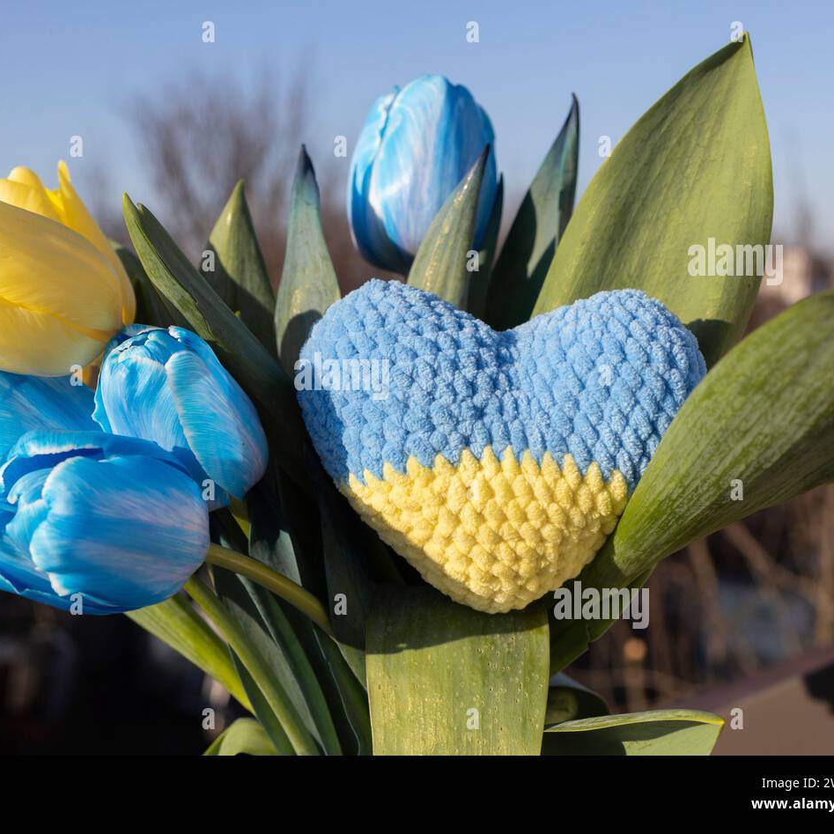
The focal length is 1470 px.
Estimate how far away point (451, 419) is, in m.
0.34
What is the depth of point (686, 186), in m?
0.39
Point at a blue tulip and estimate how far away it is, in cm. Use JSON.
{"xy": [88, 522], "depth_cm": 30.5}
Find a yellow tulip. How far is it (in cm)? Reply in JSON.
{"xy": [1, 276], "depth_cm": 33.2}
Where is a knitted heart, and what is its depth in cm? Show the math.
Pixel: (490, 427)
Opposite edges: (308, 431), (669, 421)
Size in the image = √((669 - 308)² + (431 - 421)²) = 361 px
Physical size ≈ 8.4 cm
Depth = focal length · physical size / size in the image = 1470 · 8.4 / 361 = 34.2 cm
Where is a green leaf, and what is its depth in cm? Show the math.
Pixel: (678, 202)
Opposite edges: (638, 288), (749, 40)
Size in the image = √((749 - 638)² + (288 - 40)²) = 272 px
Physical size ≈ 7.2 cm
Depth = focal length · physical size / size in the image = 1470 · 7.2 / 272 = 38.9 cm
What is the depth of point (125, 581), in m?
0.32
